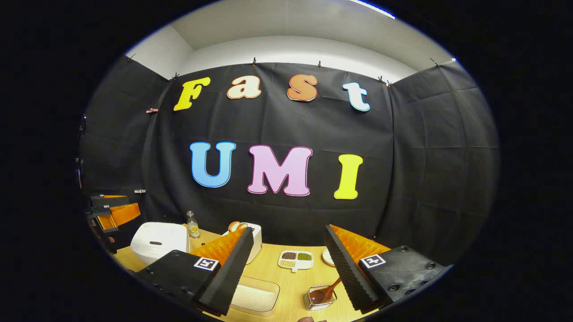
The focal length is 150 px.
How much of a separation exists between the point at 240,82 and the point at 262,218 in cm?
102.1

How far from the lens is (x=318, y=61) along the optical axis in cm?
83.8

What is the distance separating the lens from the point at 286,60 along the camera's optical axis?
83.6 centimetres

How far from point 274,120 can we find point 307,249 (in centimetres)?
82.9

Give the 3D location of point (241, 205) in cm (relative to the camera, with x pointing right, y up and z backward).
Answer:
(-26.7, -28.1, -79.2)

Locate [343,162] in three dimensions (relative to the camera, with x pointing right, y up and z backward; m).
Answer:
(0.328, 0.012, -0.793)

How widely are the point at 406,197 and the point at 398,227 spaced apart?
0.774 ft

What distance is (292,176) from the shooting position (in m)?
0.791

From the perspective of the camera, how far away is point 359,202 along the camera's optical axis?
78.7 cm

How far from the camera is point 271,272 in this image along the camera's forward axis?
422 millimetres

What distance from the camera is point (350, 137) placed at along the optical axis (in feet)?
2.614

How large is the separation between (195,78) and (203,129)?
1.710 feet

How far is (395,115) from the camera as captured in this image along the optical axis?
792 mm

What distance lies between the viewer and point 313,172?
31.12 inches

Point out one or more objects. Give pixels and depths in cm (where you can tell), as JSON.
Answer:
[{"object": "toaster", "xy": [253, 237]}, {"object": "rice box", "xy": [257, 295]}, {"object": "small chopstick holder", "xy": [318, 302]}, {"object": "small bottle", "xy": [193, 226], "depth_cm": 58.1}, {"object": "closed rice cooker", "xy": [156, 241]}]
